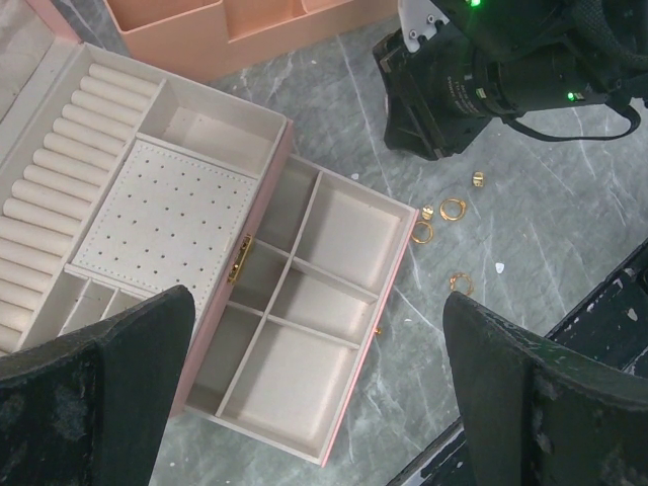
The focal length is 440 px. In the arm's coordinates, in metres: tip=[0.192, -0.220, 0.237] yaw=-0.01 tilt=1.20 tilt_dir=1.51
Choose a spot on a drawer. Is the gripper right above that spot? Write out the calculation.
Drawer: at (277, 353)
Where the gripper would land: (291, 348)
Offset right in the image ≈ -0.011 m
Offset up in the image ≈ -0.005 m
Image right, in the arm's axes = (cos(yaw), sin(yaw)) = (cos(-0.01), sin(-0.01)) = (1.000, -0.010)
Image up, in the arm's axes = (-sin(yaw), cos(yaw)) = (0.010, 1.000)
Move = offset right × image right + offset up × image up = -0.011 × (1.000, -0.010) + (-0.005) × (0.010, 1.000) = (-0.011, -0.005) m
Goal = tip + move = (0.192, -0.220) + (-0.011, -0.005) = (0.181, -0.225) m
Length of the move = √((-0.011)² + (-0.005)²) = 0.012 m
Lined up (within 0.02 m)? 0.012 < 0.02, so yes
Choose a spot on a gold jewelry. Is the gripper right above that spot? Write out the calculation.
Gold jewelry: at (463, 205)
Where the gripper would land: (291, 348)
Offset right in the image ≈ 0.157 m
Offset up in the image ≈ 0.136 m
Image right, in the arm's axes = (cos(yaw), sin(yaw)) = (cos(-0.01), sin(-0.01)) = (1.000, -0.010)
Image up, in the arm's axes = (-sin(yaw), cos(yaw)) = (0.010, 1.000)
Move = offset right × image right + offset up × image up = 0.157 × (1.000, -0.010) + 0.136 × (0.010, 1.000) = (0.158, 0.134) m
Goal = tip + move = (0.192, -0.220) + (0.158, 0.134) = (0.350, -0.086) m
Length of the move = √(0.158² + 0.134²) = 0.207 m
Lined up (within 0.02 m)? 0.207 ≥ 0.02, so no
